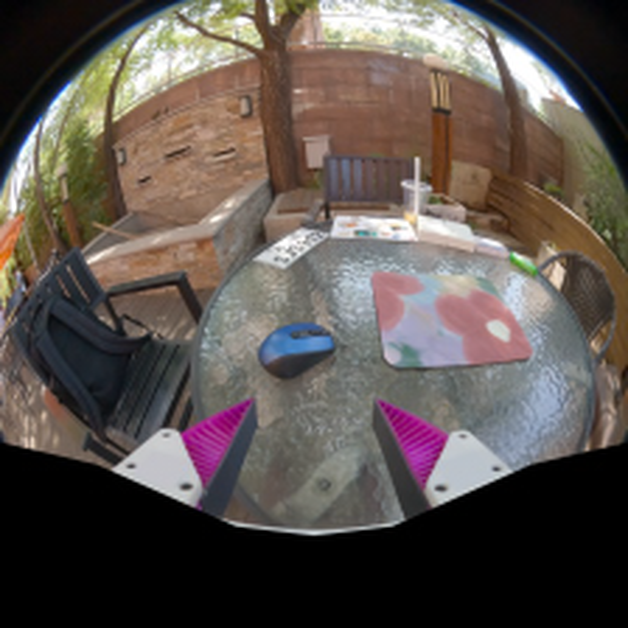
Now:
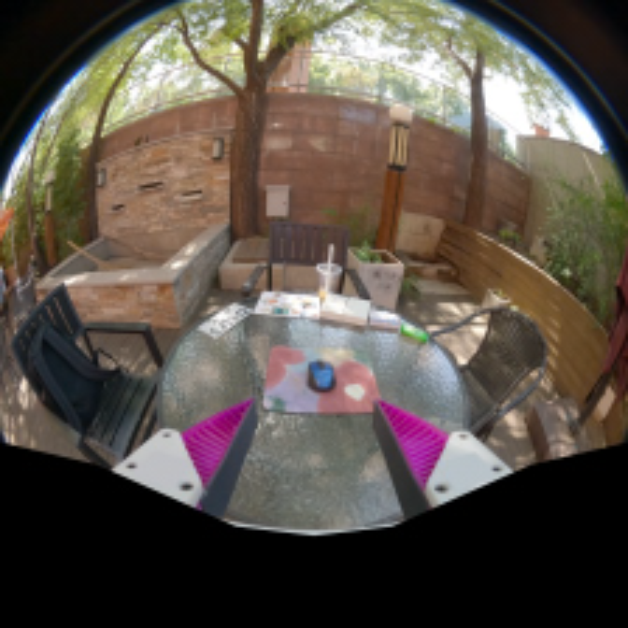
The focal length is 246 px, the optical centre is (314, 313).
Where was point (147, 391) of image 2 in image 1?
[185, 358]
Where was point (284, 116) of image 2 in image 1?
[311, 70]
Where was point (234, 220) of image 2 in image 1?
[273, 173]
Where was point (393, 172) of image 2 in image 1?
[440, 115]
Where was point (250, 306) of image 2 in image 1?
[325, 230]
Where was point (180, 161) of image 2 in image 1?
[206, 123]
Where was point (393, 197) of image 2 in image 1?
[444, 140]
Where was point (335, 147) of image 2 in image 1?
[370, 96]
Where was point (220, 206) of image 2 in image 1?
[256, 161]
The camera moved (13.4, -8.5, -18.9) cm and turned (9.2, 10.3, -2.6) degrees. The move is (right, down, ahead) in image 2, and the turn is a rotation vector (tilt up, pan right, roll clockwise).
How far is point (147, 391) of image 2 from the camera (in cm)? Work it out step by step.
In image 1: (185, 358)
Lens distortion: too large to triangulate
Depth ≈ 75.6 cm
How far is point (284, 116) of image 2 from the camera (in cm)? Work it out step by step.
In image 1: (311, 70)
Lens distortion: too large to triangulate
Depth ≈ 253.1 cm
